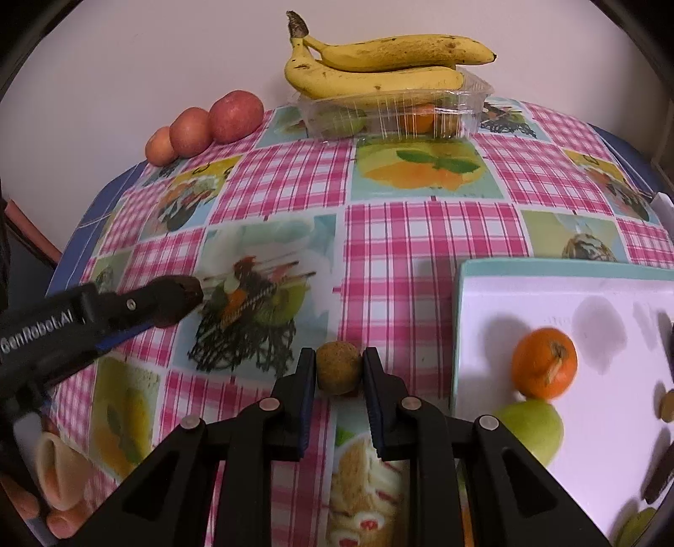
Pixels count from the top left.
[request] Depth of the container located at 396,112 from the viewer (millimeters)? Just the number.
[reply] 184
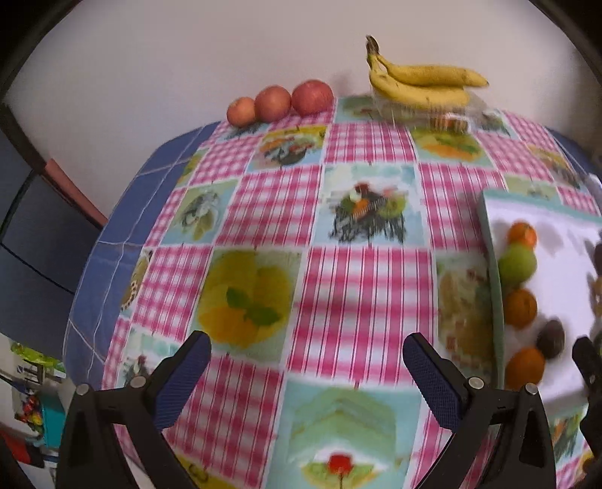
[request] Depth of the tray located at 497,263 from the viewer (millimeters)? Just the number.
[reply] 147
